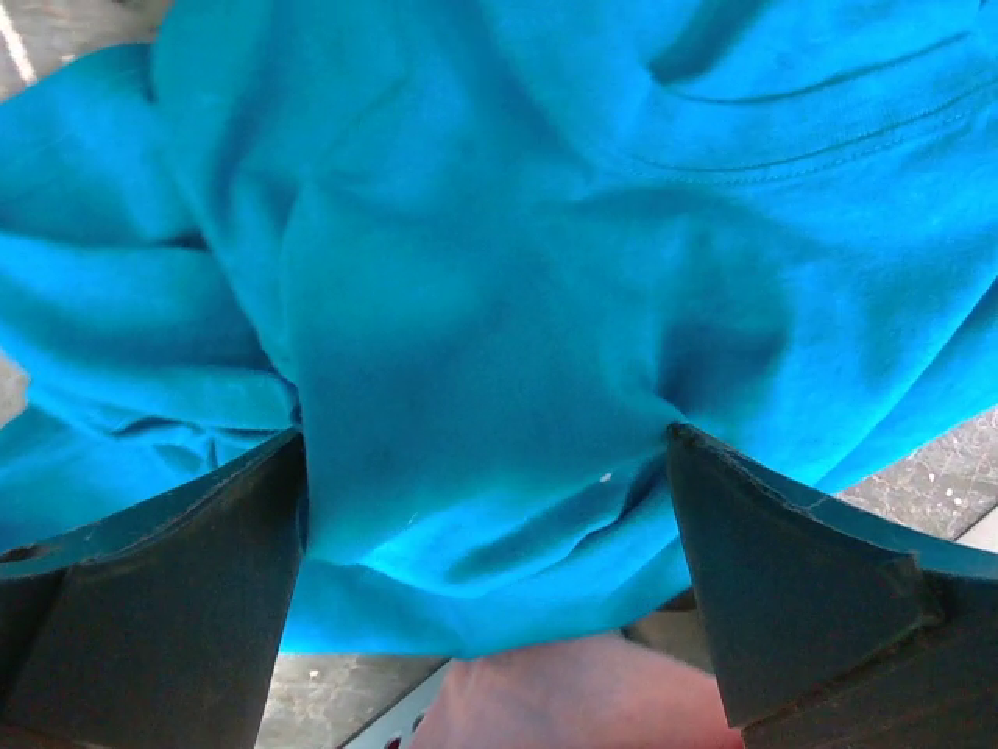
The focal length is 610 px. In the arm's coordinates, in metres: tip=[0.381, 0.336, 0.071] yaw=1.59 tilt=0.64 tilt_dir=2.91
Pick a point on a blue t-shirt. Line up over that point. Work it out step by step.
Blue t-shirt: pixel (468, 234)
Going straight down, the gripper lands at: (491, 445)
Offset right in the picture ≈ -0.005 m
Offset up in the picture ≈ 0.050 m
Picture right, in the arm's axes = (cos(yaw), sin(yaw)) = (cos(1.59), sin(1.59)) = (-0.019, 1.000)
Picture up, in the arm's axes = (-sin(yaw), cos(yaw)) = (-1.000, -0.019)
Move = offset right × picture right + offset up × picture up = -0.005 × (-0.019, 1.000) + 0.050 × (-1.000, -0.019) = (-0.050, -0.006) m
Target = tip + move = (0.381, 0.336) + (-0.050, -0.006) = (0.331, 0.330) m
Length of the move = √((-0.050)² + (-0.006)²) = 0.050 m
Lined up already (within 0.02 m)? 0.050 ≥ 0.02, so no
